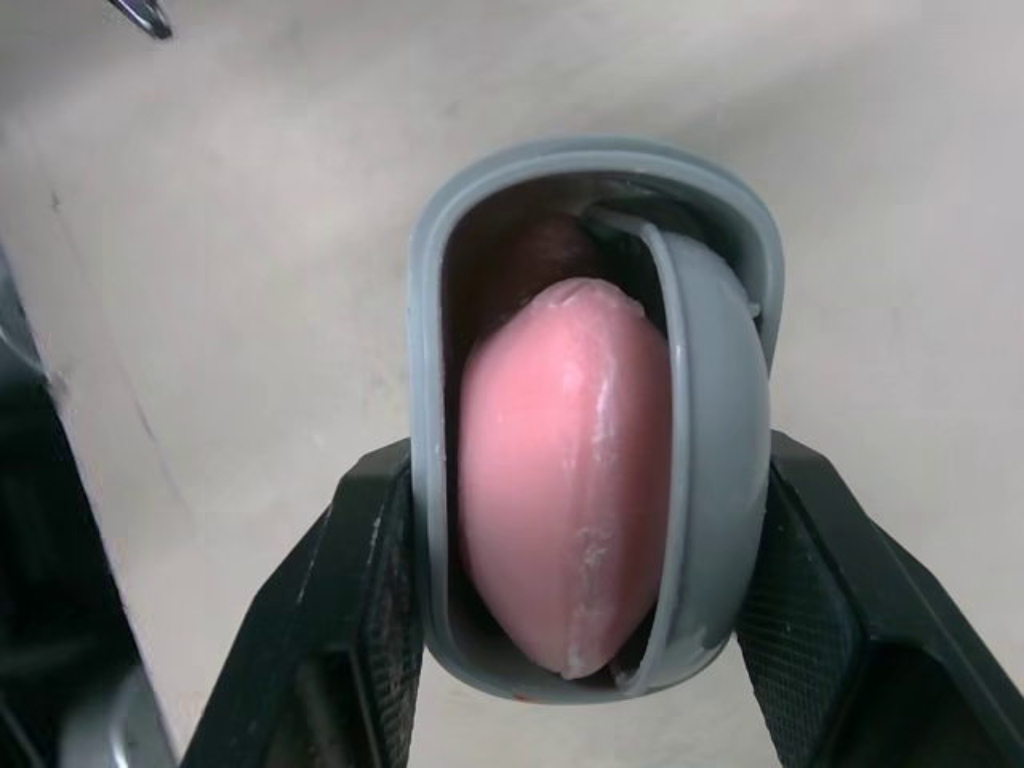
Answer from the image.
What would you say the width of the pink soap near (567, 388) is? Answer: I'd estimate 0.9 in.
